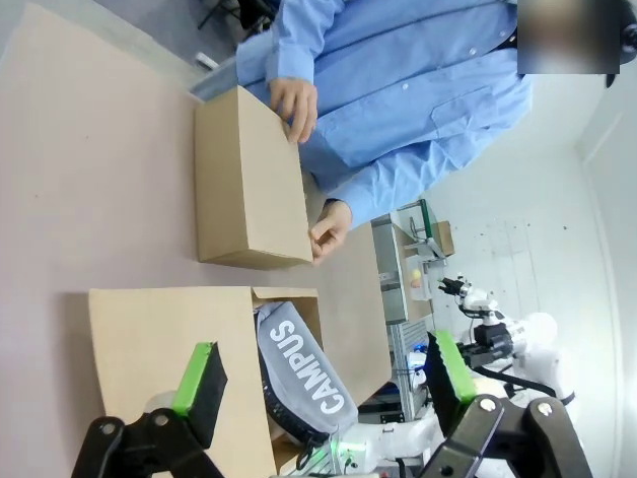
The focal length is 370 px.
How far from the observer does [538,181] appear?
350.8cm

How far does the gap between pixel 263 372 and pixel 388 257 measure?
1809mm

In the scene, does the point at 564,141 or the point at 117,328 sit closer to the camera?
the point at 117,328

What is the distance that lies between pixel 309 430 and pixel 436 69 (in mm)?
653

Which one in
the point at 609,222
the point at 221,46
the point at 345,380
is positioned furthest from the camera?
the point at 609,222

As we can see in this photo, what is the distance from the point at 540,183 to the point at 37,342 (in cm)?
426.7

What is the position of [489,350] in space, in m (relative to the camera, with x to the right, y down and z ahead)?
(0.386, 0.250, 0.742)

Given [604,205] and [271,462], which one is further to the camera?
[604,205]

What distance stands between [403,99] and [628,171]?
3.54 metres

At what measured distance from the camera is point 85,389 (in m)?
0.28

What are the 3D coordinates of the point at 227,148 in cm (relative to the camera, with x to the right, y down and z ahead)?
(-12.3, -12.2, 47.7)

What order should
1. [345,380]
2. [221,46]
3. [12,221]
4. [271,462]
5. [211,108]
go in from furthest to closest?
1. [221,46]
2. [345,380]
3. [211,108]
4. [271,462]
5. [12,221]

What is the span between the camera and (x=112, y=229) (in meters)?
0.36

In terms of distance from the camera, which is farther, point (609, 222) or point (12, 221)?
point (609, 222)

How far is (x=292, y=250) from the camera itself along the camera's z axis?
534 millimetres

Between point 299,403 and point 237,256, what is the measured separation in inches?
8.83

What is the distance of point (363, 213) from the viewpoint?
2.466 ft

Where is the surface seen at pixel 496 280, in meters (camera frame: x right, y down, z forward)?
(1.878, 0.434, 3.558)

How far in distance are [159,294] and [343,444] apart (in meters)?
0.91

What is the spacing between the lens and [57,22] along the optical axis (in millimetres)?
300

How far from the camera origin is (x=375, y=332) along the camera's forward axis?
1.09m

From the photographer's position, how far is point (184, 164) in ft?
1.60

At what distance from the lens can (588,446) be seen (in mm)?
2771
